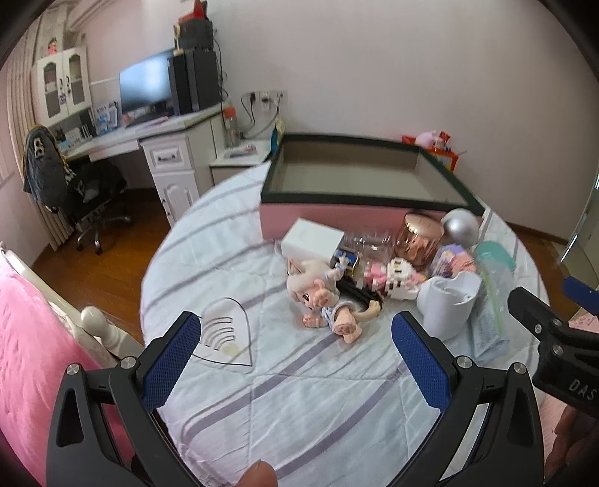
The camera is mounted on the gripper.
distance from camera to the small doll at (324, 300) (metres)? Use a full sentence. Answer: The z-distance from the camera to the small doll at (324, 300) is 0.160 m.
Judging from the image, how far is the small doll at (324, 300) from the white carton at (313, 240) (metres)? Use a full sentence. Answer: From the small doll at (324, 300) to the white carton at (313, 240) it is 0.064 m.
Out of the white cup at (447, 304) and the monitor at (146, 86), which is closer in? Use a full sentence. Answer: Comparing the white cup at (447, 304) and the monitor at (146, 86), the smaller distance from the camera belongs to the white cup.
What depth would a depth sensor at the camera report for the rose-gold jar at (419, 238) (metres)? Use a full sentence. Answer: From the viewpoint of this photo, the rose-gold jar at (419, 238) is 0.196 m away.
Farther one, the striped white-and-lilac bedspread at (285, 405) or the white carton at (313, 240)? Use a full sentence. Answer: Of the striped white-and-lilac bedspread at (285, 405) and the white carton at (313, 240), the camera is farther from the white carton.
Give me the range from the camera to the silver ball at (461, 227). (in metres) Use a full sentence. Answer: The distance from the camera to the silver ball at (461, 227) is 0.192 m.
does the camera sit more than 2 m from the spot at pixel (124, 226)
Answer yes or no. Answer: No
